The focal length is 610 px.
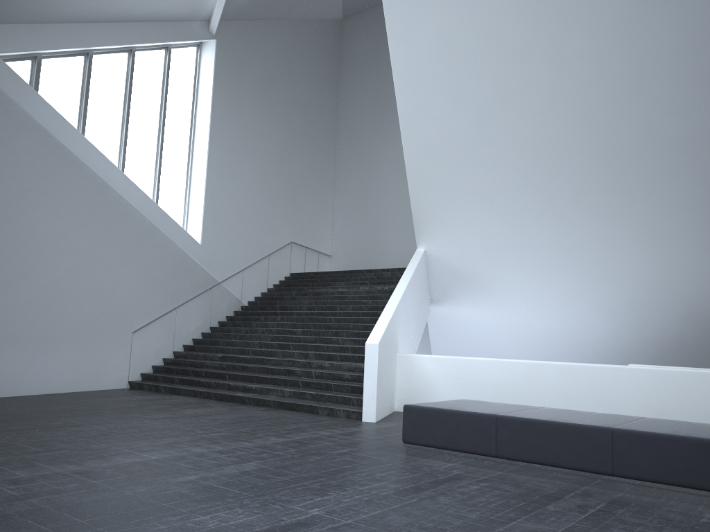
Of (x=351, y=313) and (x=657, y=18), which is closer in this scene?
(x=657, y=18)

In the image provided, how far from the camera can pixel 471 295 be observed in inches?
629

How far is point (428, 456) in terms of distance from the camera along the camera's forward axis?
6869mm

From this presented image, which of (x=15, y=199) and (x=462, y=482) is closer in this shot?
(x=462, y=482)

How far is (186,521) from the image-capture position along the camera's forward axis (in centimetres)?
415

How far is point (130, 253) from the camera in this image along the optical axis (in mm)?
14118

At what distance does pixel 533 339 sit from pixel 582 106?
284 inches

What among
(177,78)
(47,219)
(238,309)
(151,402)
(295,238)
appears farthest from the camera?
(295,238)

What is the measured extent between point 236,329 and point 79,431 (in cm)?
868

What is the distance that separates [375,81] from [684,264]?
52.0 ft

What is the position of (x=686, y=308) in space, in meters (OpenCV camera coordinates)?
(6.47, 0.83, 11.98)

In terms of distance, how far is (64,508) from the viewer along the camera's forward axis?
171 inches

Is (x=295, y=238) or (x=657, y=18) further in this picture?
(x=295, y=238)

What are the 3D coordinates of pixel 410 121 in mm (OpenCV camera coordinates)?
(1163, -3012, 12810)

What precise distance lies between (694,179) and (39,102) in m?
11.8

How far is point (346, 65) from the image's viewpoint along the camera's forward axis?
83.3ft

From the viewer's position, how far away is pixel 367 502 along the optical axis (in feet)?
16.0

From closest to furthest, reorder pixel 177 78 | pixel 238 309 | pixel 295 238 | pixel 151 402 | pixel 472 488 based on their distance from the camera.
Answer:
pixel 472 488 < pixel 151 402 < pixel 177 78 < pixel 238 309 < pixel 295 238

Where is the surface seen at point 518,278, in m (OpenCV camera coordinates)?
(3.83, 0.28, 14.35)

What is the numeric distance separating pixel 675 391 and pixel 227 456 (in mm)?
6385

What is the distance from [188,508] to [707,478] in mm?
4271

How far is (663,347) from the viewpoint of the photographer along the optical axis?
1312cm

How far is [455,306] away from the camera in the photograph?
662 inches
